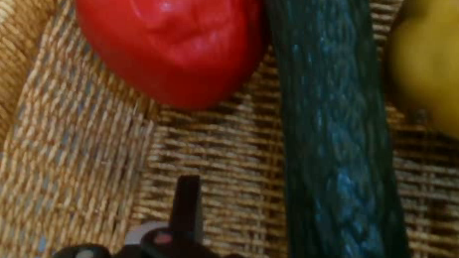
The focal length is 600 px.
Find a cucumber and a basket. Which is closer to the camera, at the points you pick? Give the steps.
Cucumber: at (345, 214), depth ~ 17.3 cm
Basket: at (54, 157), depth ~ 23.3 cm
Comparison: 17.3 < 23.3
Closer: cucumber
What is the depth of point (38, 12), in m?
0.225
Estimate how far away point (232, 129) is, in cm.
25.0
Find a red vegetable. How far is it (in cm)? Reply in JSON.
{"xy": [171, 14], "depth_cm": 20.4}
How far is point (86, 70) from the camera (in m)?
0.243
